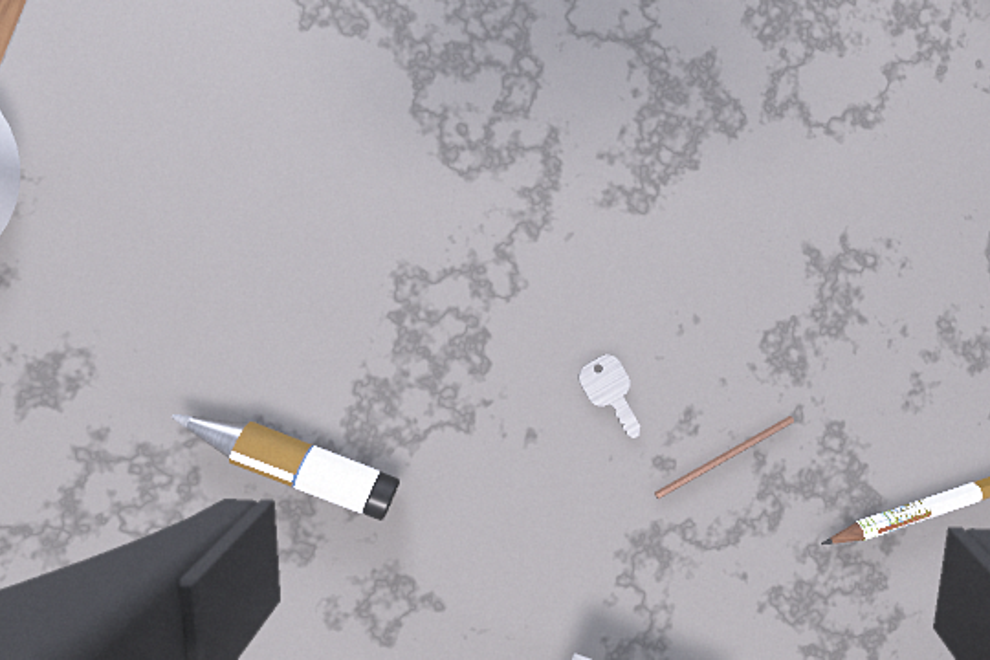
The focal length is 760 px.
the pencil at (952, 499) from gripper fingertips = 29 cm
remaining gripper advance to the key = 22 cm
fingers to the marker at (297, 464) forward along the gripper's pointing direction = 18 cm
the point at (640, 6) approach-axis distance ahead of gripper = 27 cm
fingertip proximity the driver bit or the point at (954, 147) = the driver bit
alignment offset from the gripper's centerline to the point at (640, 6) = right: 2 cm, up: 12 cm
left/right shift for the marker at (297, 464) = left: 12 cm
